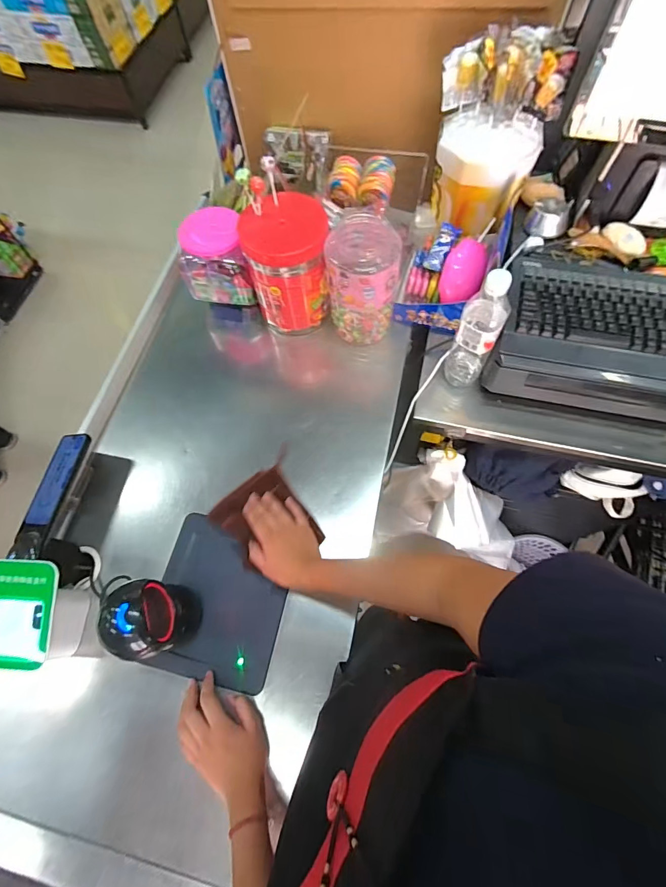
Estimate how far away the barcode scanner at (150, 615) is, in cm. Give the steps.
Edges: (97, 620), (201, 620)
Real span ≈ 14.1 cm
Span in the image = 201 - 97 = 104 px
Focal length ≈ 400 px
Distance from the camera = focal length × real span / span in the image = 400 × 14.1 / 104 = 54.2 cm
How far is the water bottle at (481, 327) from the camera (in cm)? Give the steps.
Edges: (503, 267), (456, 386)
Real span ≈ 21.0 cm
Span in the image = √((503 - 456)² + (386 - 267)²) = 128 px
Distance from the camera = focal length × real span / span in the image = 400 × 21.0 / 128 = 65.6 cm
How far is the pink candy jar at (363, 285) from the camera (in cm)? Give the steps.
Edges: (364, 208), (364, 345)
Real span ≈ 25.1 cm
Span in the image = 345 - 208 = 137 px
Distance from the camera = focal length × real span / span in the image = 400 × 25.1 / 137 = 73.3 cm
